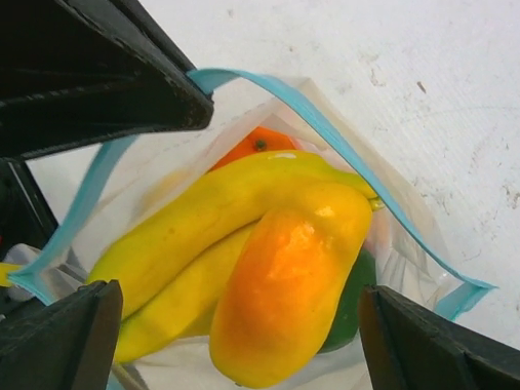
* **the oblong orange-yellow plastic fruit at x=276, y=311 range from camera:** 8.4 inches.
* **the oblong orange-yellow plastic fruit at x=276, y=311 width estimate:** 2.1 inches.
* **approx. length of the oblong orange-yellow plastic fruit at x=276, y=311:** 4.5 inches.
